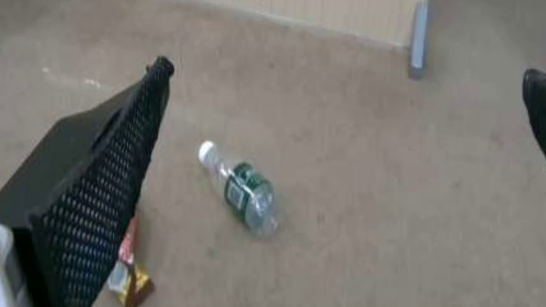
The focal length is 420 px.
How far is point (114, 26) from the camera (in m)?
1.06
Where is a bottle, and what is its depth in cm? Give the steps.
Location: (246, 190)
Opposite edges: (208, 141), (275, 227)
Size in pixels = sqrt((275 - 208)^2 + (227 - 141)^2) = 109 px
Physical size: about 17.1 cm
Depth = focal length * physical size / size in pixels = 420 * 17.1 / 109 = 65.9 cm
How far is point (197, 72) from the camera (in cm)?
96.4
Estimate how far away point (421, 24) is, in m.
1.14
